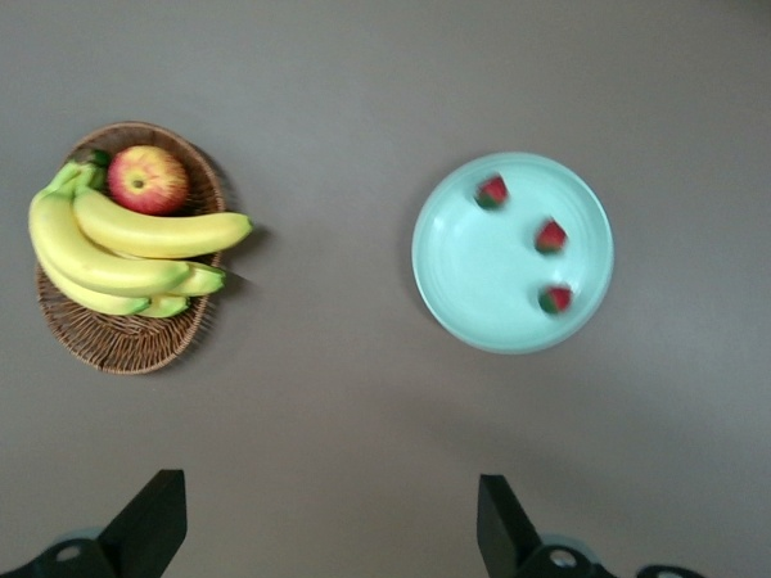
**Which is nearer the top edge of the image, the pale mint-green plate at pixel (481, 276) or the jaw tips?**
the pale mint-green plate at pixel (481, 276)

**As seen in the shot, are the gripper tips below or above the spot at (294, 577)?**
above

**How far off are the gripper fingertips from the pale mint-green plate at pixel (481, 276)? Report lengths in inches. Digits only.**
16

